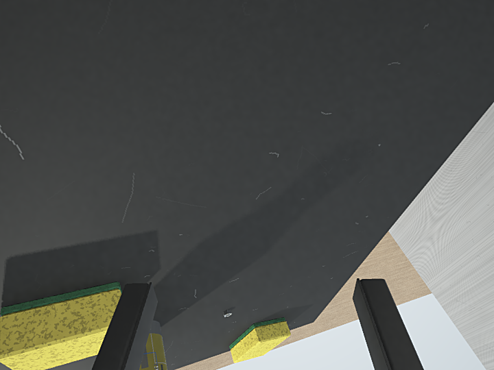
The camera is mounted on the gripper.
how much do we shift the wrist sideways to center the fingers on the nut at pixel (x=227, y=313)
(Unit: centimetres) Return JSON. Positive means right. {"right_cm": -3.0}
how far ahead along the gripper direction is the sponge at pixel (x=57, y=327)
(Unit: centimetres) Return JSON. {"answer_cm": 5.6}
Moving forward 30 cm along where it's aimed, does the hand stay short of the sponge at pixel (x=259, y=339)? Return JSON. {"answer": false}
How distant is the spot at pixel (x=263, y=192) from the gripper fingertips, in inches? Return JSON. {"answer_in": 4.8}
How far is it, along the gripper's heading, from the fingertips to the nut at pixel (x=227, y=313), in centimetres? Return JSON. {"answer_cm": 17.1}
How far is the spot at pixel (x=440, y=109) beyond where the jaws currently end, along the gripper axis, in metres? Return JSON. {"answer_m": 0.147}
